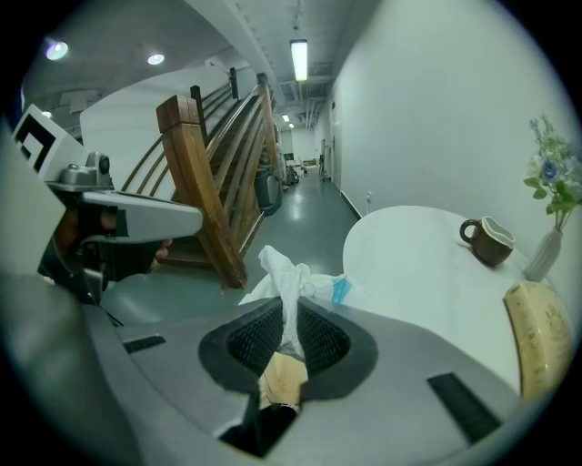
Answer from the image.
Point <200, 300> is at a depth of 37.5 inches.
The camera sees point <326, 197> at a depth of 97.4 inches.
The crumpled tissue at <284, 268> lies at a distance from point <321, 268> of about 43.0 inches.
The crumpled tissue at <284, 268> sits 4.5 inches from the camera.
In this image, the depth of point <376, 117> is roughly 34.1 inches.
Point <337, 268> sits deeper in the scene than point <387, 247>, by 35.0 inches.
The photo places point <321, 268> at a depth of 44.7 inches.
